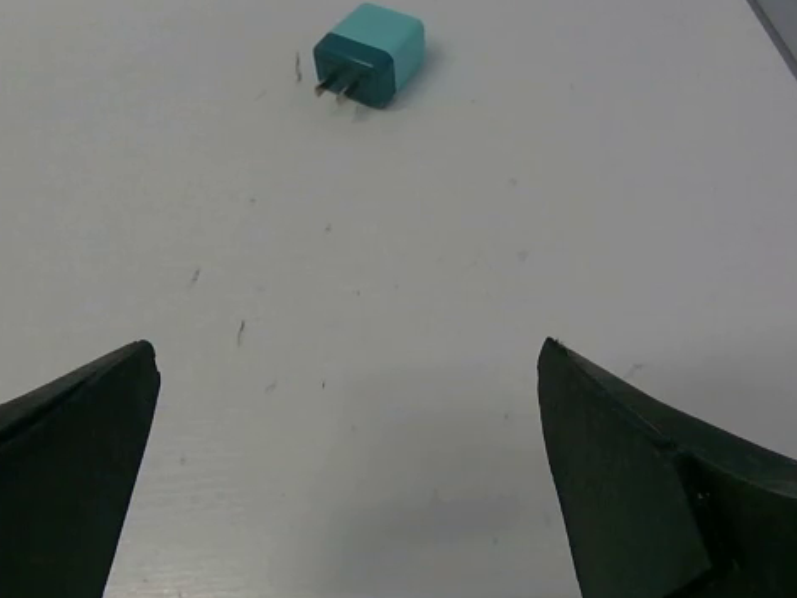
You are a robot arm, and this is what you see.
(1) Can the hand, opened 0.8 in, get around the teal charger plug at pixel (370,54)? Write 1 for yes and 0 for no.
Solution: 0
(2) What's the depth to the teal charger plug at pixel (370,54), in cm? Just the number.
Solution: 32.6
